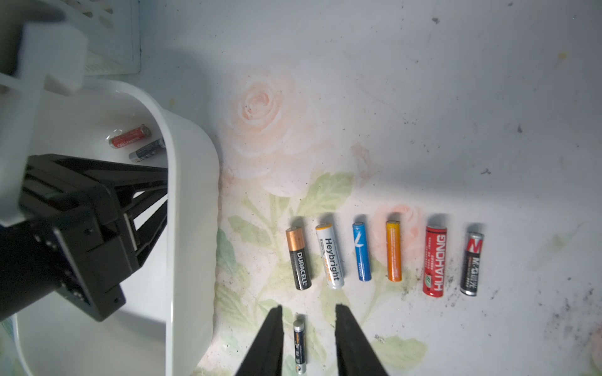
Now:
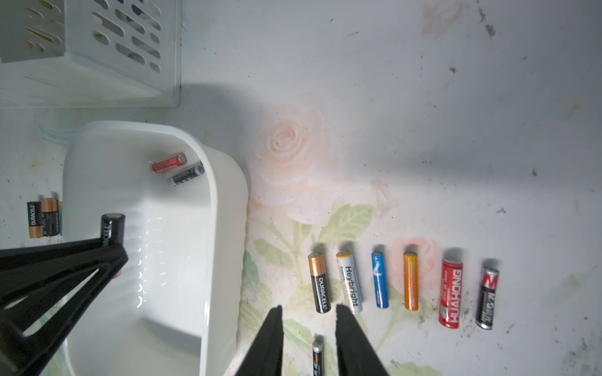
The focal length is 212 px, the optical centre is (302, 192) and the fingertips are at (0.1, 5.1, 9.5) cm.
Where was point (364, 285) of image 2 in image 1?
[346, 259]
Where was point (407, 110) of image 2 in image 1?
[388, 66]
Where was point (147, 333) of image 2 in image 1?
[113, 321]
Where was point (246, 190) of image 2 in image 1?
[217, 162]
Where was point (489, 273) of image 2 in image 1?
[474, 237]
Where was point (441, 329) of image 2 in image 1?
[425, 299]
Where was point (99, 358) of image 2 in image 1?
[56, 352]
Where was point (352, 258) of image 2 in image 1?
[332, 230]
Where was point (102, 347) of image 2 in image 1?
[59, 340]
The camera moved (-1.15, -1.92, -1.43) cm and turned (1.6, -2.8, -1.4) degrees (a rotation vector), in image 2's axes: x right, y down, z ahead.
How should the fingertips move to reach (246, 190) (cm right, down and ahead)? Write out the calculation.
Match in image 1: (217, 162)
Lens distortion: small, but non-square pixels can throw off triangulation
Depth ≈ 20.3 cm
Right of the camera = (x - centre x) · depth / focal length = (246 - 302) · 20.3 / 212 = -5.4 cm
Down from the camera = (y - centre y) · depth / focal length = (190 - 192) · 20.3 / 212 = -0.2 cm
From the fingertips = (right, down, depth) - fingertips = (-5.4, -0.2, 20.3) - (0.1, 5.1, 9.5) = (-5.5, -5.3, 10.8) cm
Between the fingers? no
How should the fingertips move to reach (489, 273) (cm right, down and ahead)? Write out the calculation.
Match in image 1: (474, 237)
Lens distortion: small, but non-square pixels can throw off triangulation
Depth ≈ 15.7 cm
Right of the camera ≈ 14.0 cm
Down from the camera ≈ 5.6 cm
From the fingertips = (right, down, depth) - fingertips = (14.0, 5.6, 15.7) - (0.1, 5.1, 9.5) = (13.9, 0.5, 6.2) cm
Between the fingers? no
